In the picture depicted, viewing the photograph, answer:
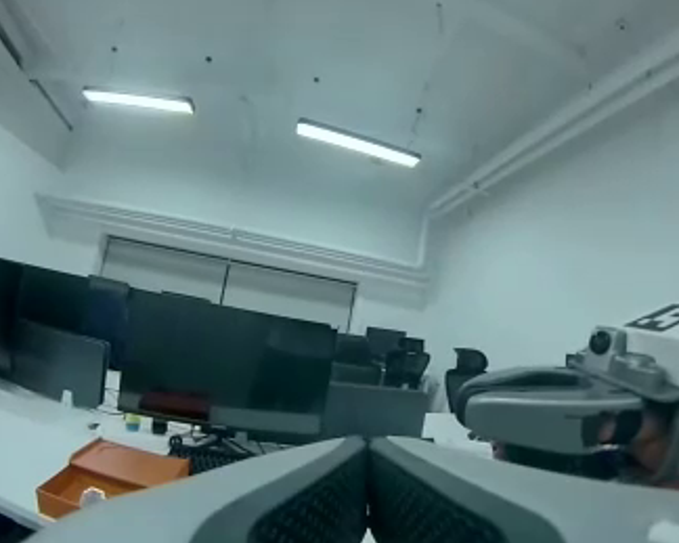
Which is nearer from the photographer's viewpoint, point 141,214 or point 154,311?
point 154,311

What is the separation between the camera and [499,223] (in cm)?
316.8

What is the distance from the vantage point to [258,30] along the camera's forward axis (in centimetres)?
236.0

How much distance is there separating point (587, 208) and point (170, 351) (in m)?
2.88

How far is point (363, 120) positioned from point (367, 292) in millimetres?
2249

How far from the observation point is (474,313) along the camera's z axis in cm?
324.9

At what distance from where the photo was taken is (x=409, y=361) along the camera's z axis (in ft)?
11.07

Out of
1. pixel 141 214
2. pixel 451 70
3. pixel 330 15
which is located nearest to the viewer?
pixel 330 15

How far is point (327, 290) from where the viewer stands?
4373 millimetres

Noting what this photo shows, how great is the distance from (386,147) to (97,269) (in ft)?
12.97

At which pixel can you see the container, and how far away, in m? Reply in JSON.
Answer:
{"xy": [112, 476], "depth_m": 0.520}

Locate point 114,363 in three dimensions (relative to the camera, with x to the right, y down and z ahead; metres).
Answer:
(-1.277, 0.503, 1.559)

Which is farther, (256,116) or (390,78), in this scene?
(256,116)

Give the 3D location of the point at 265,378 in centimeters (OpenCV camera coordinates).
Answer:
(-22.3, 31.5, 90.1)

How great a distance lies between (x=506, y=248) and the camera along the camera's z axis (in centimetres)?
299.1

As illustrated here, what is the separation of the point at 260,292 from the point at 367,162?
221.6 cm

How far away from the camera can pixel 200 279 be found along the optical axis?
405.2 centimetres

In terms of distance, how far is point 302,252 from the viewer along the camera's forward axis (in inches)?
146.98
